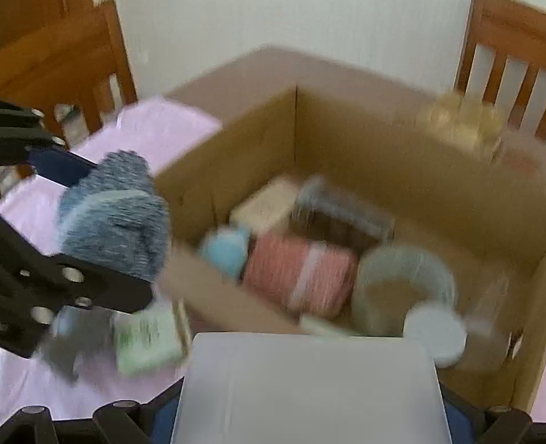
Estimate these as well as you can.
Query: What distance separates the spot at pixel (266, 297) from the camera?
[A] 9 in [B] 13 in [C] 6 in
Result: B
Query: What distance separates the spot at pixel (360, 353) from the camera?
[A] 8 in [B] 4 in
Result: B
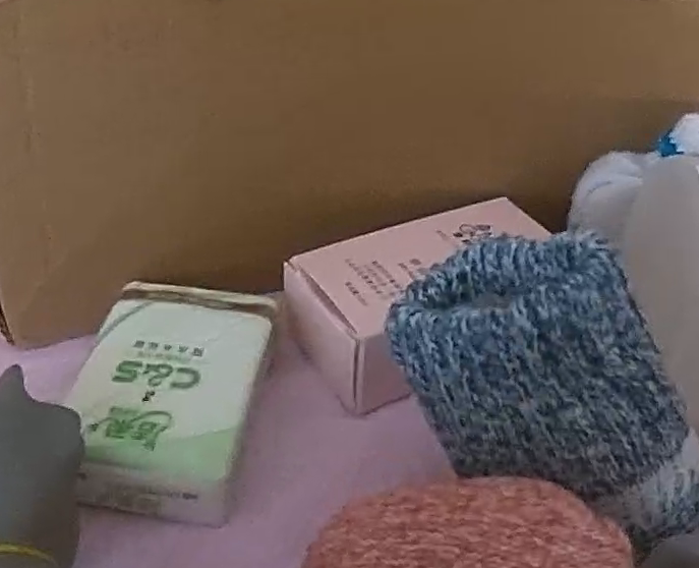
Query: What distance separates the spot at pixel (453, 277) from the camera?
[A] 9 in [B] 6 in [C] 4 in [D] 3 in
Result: B
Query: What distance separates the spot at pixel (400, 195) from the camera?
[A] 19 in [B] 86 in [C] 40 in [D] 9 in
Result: D
